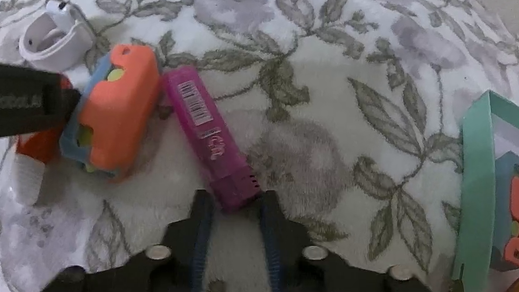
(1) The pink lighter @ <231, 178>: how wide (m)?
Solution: 0.019 m
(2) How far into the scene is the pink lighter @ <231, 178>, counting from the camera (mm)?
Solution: 123 mm
